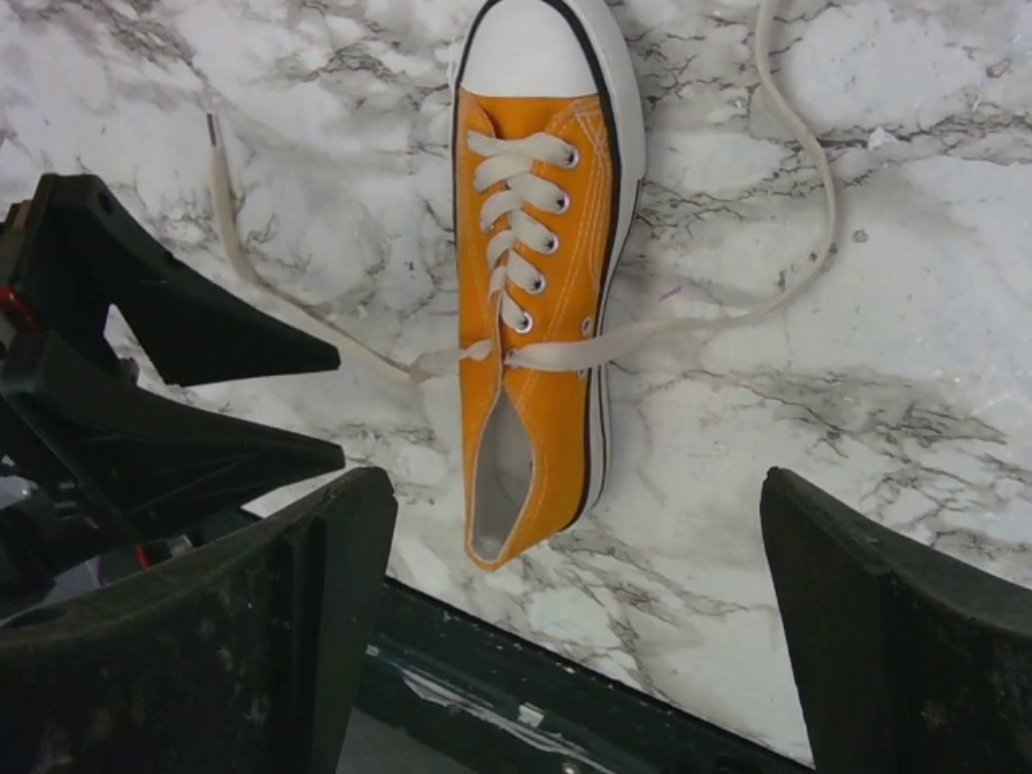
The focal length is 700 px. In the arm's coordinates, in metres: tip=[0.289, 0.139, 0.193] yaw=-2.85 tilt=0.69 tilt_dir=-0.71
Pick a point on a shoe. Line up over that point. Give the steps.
Shoe: at (550, 145)
Where the gripper would land: (757, 317)
Error right in the picture ≈ -0.071 m
Error up in the picture ≈ 0.072 m
Picture right, in the arm's axes = (cos(yaw), sin(yaw)) = (cos(-2.85), sin(-2.85)) = (-0.958, -0.287)
Picture up, in the arm's axes = (-sin(yaw), cos(yaw)) = (0.287, -0.958)
Move = error right · picture right + error up · picture up = -0.071 · (-0.958, -0.287) + 0.072 · (0.287, -0.958) = (0.089, -0.049) m
Goal = tip + move = (0.289, 0.139) + (0.089, -0.049) = (0.378, 0.090) m
Distance to move = √(0.089² + (-0.049)²) = 0.102 m
Lined up already (within 0.02 m)? 0.102 ≥ 0.02, so no
